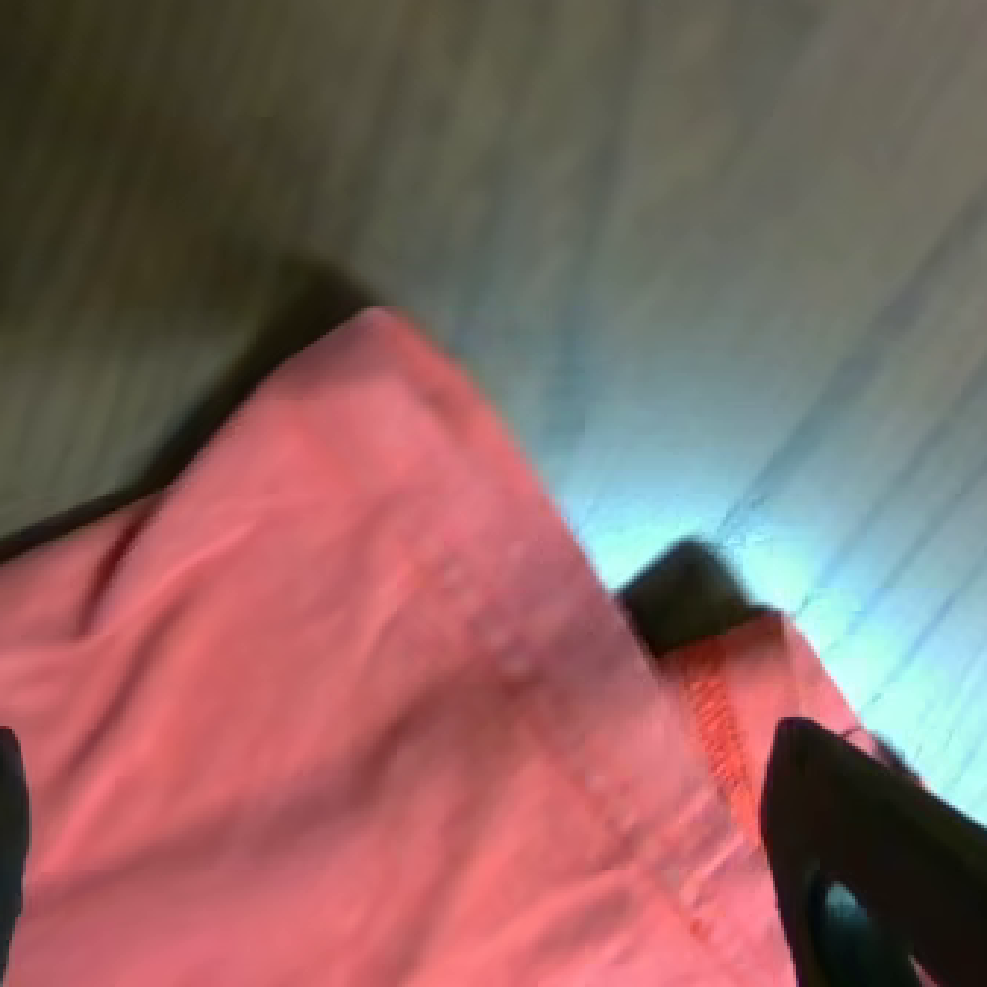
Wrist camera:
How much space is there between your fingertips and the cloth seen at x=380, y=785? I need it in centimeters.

~8.9cm

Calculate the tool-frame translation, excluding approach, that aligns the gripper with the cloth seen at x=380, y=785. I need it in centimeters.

0.2cm left, then 6.0cm down

